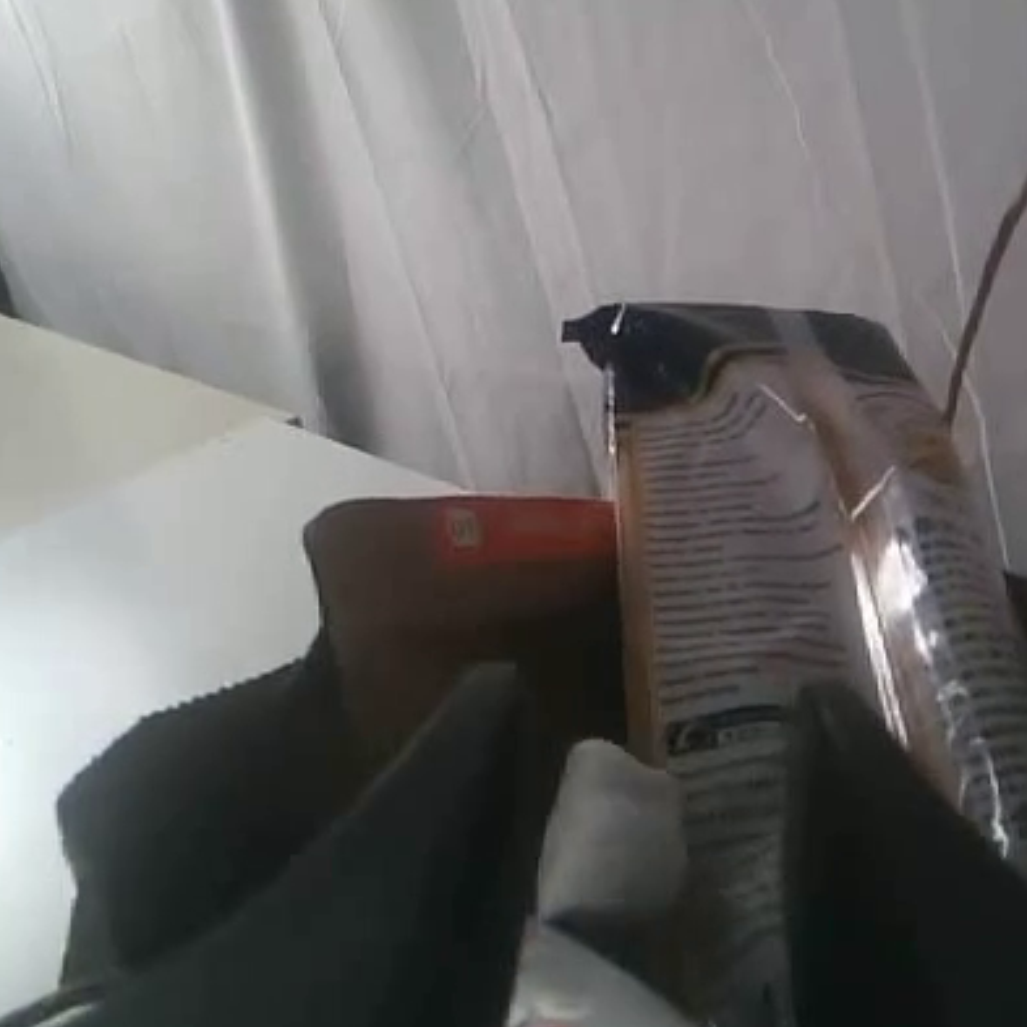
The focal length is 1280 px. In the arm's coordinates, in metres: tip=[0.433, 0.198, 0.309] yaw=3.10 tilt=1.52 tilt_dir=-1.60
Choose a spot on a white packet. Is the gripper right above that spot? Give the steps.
White packet: at (607, 861)
Where the gripper would land: (732, 1004)
Gap right in the image ≈ -0.021 m
Gap up in the image ≈ 0.050 m
Image right, in the arm's axes = (cos(yaw), sin(yaw)) = (cos(3.10), sin(3.10)) = (-0.999, 0.042)
Image up, in the arm's axes = (-sin(yaw), cos(yaw)) = (-0.042, -0.999)
Move = gap right × image right + gap up × image up = -0.021 × (-0.999, 0.042) + 0.050 × (-0.042, -0.999) = (0.019, -0.051) m
Target = tip + move = (0.433, 0.198) + (0.019, -0.051) = (0.452, 0.147) m
Distance to move = √(0.019² + (-0.051)²) = 0.054 m
Lined up (within 0.02 m)? 0.054 ≥ 0.02, so no
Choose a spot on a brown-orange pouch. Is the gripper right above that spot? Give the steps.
Brown-orange pouch: at (458, 570)
Where the gripper would land: (732, 1004)
Gap right in the image ≈ -0.050 m
Gap up in the image ≈ 0.126 m
Image right, in the arm's axes = (cos(yaw), sin(yaw)) = (cos(3.10), sin(3.10)) = (-0.999, 0.042)
Image up, in the arm's axes = (-sin(yaw), cos(yaw)) = (-0.042, -0.999)
Move = gap right × image right + gap up × image up = -0.050 × (-0.999, 0.042) + 0.126 × (-0.042, -0.999) = (0.045, -0.128) m
Target = tip + move = (0.433, 0.198) + (0.045, -0.128) = (0.478, 0.070) m
Distance to move = √(0.045² + (-0.128)²) = 0.136 m
Lined up (within 0.02 m)? 0.136 ≥ 0.02, so no
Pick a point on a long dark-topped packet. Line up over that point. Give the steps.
Long dark-topped packet: at (800, 560)
Where the gripper would land: (732, 1004)
Gap right in the image ≈ 0.016 m
Gap up in the image ≈ 0.133 m
Image right, in the arm's axes = (cos(yaw), sin(yaw)) = (cos(3.10), sin(3.10)) = (-0.999, 0.042)
Image up, in the arm's axes = (-sin(yaw), cos(yaw)) = (-0.042, -0.999)
Move = gap right × image right + gap up × image up = 0.016 × (-0.999, 0.042) + 0.133 × (-0.042, -0.999) = (-0.022, -0.132) m
Target = tip + move = (0.433, 0.198) + (-0.022, -0.132) = (0.411, 0.066) m
Distance to move = √((-0.022)² + (-0.132)²) = 0.134 m
Lined up to begin with (within 0.02 m)? 0.134 ≥ 0.02, so no
